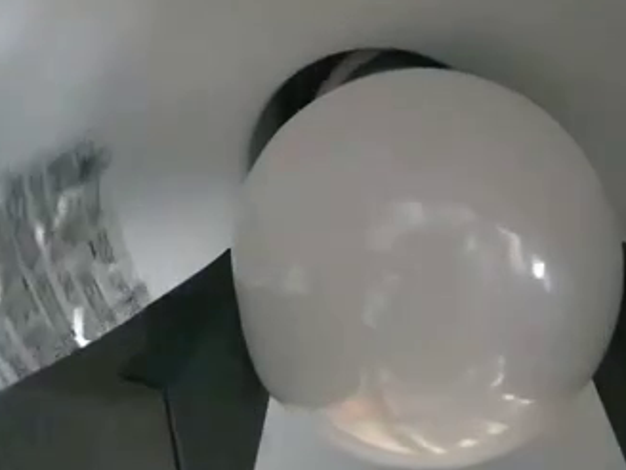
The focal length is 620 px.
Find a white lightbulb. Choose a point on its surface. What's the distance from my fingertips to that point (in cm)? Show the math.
Where the fingertips would meet: pixel (431, 255), depth ≈ 10.9 cm
White lightbulb: pixel (430, 264), depth ≈ 7.4 cm
Forward = object depth - fingertip depth = 7.4 - 10.9 = -3.5 cm
Right of the fingertips ≈ -0.4 cm
Down from the fingertips ≈ -0.5 cm
Total distance = sqrt(forward^2 + right^2 + down^2) = sqrt((-3.5)^2 + (-0.4)^2 + (-0.5)^2) = 3.6 cm
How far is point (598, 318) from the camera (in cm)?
7.7
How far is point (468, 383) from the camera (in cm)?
7.6
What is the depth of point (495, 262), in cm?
7.3
